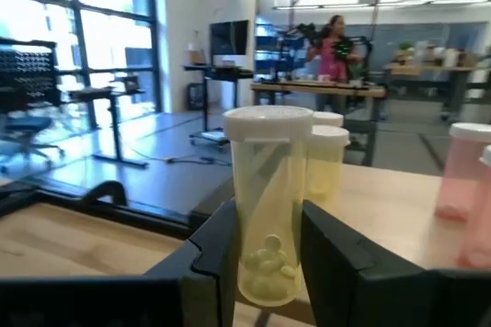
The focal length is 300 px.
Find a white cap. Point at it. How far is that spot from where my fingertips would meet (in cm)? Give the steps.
Where the fingertips would meet: pixel (270, 212), depth: about 10.9 cm
White cap: pixel (263, 123), depth: about 8.0 cm
Ahead = object depth - fingertip depth = 8.0 - 10.9 = -2.9 cm
Right of the fingertips: about -0.5 cm
Down from the fingertips: about -2.9 cm
Straight-line distance = sqrt(ahead^2 + right^2 + down^2) = sqrt((-2.9)^2 + (-0.5)^2 + (-2.9)^2) = 4.1 cm
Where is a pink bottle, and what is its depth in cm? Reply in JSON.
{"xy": [473, 135], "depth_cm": 17.8}
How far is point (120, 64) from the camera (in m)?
4.301
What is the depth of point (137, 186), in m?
2.600
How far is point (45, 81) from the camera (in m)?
1.982
